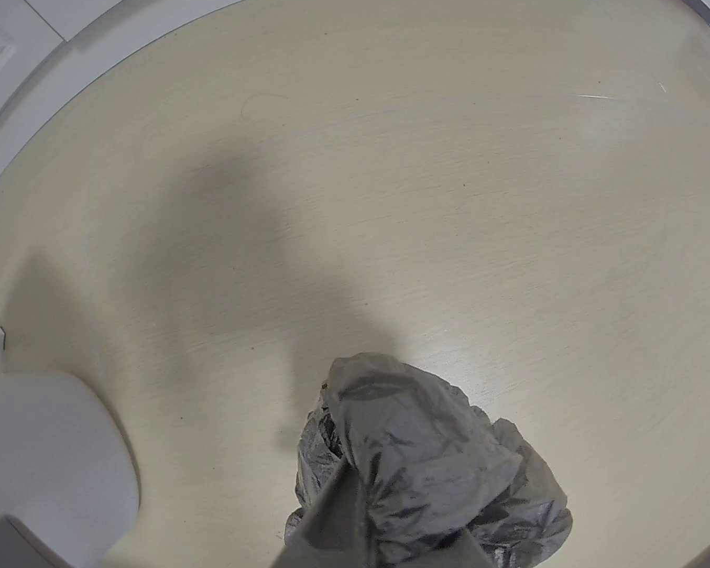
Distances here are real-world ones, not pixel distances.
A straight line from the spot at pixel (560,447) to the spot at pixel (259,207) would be 31.9 cm long.
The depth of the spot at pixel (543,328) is 18.2 cm.
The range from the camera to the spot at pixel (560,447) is 17.0 cm.
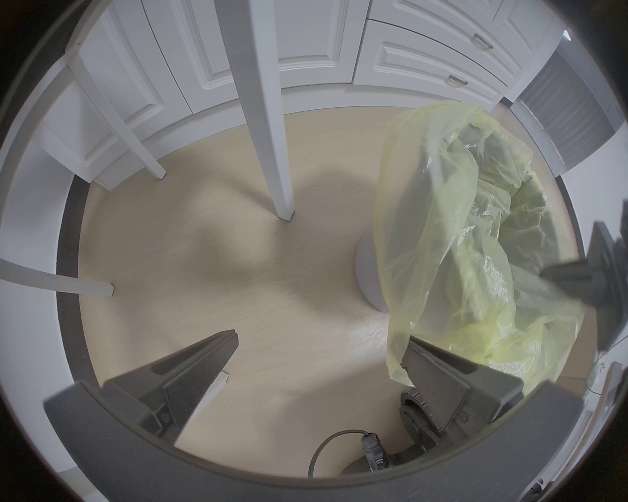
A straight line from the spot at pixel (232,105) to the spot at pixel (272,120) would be 35.3 cm long.
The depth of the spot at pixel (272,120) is 11.6 cm.
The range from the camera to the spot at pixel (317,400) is 24.6 cm.
